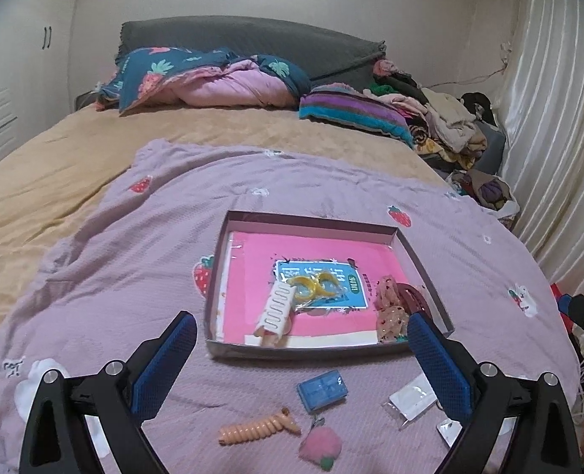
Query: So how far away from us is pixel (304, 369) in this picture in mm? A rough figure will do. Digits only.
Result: 254
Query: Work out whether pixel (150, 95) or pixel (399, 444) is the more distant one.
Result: pixel (150, 95)
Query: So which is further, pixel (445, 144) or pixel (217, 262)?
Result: pixel (445, 144)
